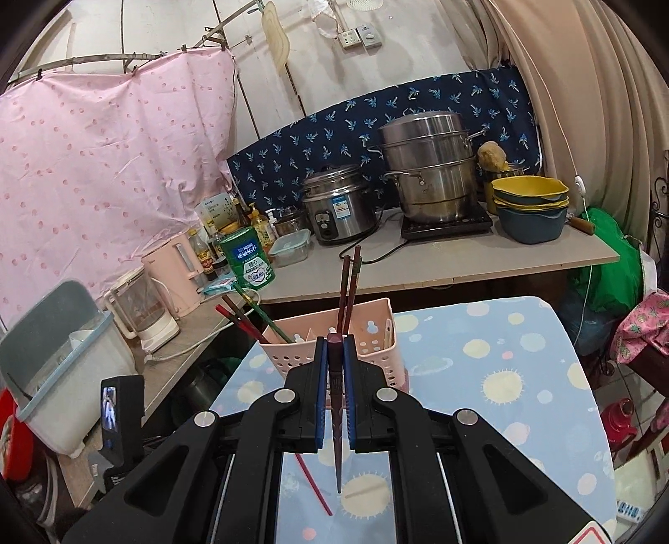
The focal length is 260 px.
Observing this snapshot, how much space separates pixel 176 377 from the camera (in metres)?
0.474

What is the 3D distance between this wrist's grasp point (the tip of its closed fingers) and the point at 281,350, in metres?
0.230

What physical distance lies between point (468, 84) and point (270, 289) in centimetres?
108.0

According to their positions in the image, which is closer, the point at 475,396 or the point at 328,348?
the point at 328,348

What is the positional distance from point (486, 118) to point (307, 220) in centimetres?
88.9

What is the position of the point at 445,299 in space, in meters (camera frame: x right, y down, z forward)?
(0.284, 0.047, 0.630)

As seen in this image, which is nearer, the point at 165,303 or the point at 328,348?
the point at 328,348

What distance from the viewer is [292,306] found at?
2.437 ft

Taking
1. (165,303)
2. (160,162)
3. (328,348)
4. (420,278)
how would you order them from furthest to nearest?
(160,162), (165,303), (420,278), (328,348)

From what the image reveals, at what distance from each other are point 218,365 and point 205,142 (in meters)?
0.989

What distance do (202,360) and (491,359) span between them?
777mm

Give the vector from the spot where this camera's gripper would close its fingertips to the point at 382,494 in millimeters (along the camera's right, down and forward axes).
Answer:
(54, 219, 99)

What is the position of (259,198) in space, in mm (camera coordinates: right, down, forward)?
(-407, -438, 1277)

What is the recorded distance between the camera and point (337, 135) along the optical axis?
975 mm

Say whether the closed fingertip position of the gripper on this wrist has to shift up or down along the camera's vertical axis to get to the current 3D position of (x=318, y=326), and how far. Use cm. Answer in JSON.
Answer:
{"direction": "down", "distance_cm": 3.1}

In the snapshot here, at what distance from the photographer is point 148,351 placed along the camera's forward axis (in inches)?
20.60

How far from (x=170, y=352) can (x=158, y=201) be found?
0.633 metres

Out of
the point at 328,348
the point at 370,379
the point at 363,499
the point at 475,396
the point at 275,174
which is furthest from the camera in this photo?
the point at 275,174

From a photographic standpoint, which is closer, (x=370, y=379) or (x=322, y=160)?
(x=370, y=379)

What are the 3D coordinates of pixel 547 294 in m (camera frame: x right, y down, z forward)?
(0.617, 0.040, 0.570)

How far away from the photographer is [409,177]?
658 mm

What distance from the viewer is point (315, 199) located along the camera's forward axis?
2.838 feet

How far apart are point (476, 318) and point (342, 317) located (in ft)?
0.895

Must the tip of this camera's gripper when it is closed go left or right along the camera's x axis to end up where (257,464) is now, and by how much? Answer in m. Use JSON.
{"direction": "left", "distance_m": 0.019}

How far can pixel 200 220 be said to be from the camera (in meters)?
1.095

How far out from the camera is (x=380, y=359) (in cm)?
32.1

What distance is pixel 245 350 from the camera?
2.826 ft
